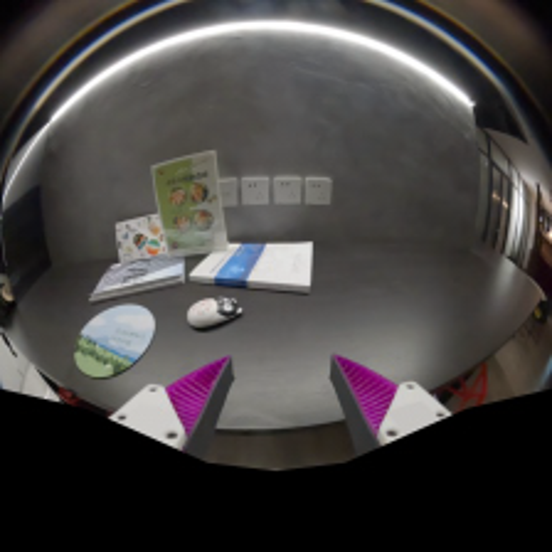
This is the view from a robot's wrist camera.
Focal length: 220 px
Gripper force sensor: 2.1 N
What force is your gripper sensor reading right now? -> 2.1 N
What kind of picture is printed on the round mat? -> A landscape with sky and greenery
Give an estimate of the distance between the smaller printed card at (141, 237) and the surface at (415, 168). -> 1.059 m.
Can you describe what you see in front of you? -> My two gripper fingers reach toward a dark desk against a grey wall, with a computer mouse, a round mat, some books or packages and a couple of printed cards on it.
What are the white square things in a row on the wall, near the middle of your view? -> Electrical wall sockets
